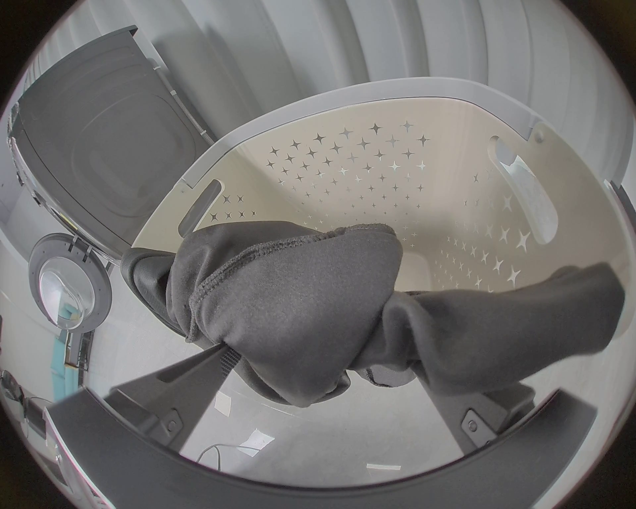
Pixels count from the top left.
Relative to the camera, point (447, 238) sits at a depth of 0.245 m.
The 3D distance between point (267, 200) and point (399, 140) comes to 0.253 m.
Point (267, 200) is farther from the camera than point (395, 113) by 0.163 m.
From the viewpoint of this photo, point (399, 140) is 0.189 m away.
